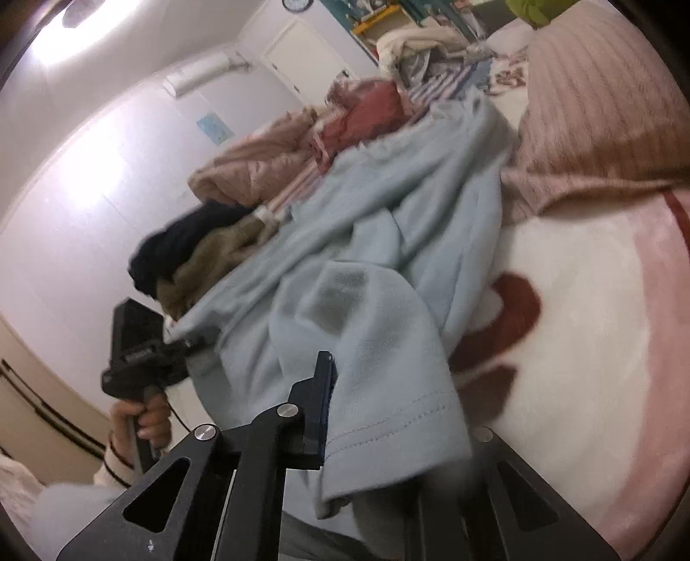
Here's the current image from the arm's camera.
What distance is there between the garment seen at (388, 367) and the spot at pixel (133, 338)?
about 32.2 cm
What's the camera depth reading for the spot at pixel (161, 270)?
about 34.4 cm
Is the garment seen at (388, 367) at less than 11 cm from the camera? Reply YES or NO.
YES
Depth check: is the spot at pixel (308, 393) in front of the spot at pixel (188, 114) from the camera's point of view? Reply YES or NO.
YES
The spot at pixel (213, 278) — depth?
about 36.8 cm
